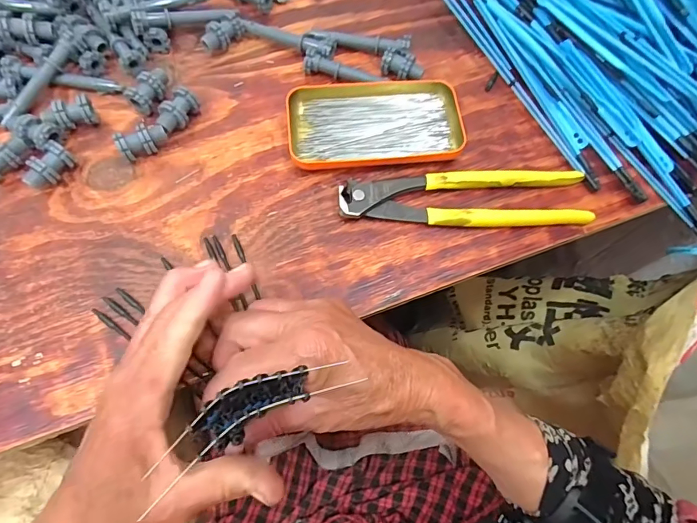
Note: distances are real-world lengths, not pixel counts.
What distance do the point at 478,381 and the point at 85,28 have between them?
27.64 inches

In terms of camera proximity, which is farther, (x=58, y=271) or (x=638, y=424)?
(x=638, y=424)

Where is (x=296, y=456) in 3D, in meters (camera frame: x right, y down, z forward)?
(-0.058, 0.218, 0.489)

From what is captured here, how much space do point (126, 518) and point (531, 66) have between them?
453mm

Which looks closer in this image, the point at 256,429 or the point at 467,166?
the point at 256,429

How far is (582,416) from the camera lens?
2.279ft

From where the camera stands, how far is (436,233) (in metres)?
0.352

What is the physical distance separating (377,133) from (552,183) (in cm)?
15.3

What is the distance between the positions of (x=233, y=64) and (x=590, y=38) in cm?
32.3

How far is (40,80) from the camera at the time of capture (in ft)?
1.212

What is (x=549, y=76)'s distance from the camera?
396 mm

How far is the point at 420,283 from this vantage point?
33.7 centimetres

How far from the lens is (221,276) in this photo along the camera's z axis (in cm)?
23.0

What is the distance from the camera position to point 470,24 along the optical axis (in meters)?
0.413

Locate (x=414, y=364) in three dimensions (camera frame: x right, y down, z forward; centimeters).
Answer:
(4.1, 6.5, 27.6)

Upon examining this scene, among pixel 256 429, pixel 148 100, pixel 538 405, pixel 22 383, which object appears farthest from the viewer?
pixel 538 405

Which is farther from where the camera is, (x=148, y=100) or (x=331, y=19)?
(x=331, y=19)

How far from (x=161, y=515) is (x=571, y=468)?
24.2 centimetres

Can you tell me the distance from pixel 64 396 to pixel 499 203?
353 millimetres

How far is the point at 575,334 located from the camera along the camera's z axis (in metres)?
0.557

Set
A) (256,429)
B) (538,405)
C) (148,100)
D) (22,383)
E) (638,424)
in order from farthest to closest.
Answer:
(538,405), (638,424), (148,100), (22,383), (256,429)

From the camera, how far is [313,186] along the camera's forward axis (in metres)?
0.360

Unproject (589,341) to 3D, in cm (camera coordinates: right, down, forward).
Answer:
(29.6, 9.9, 53.9)
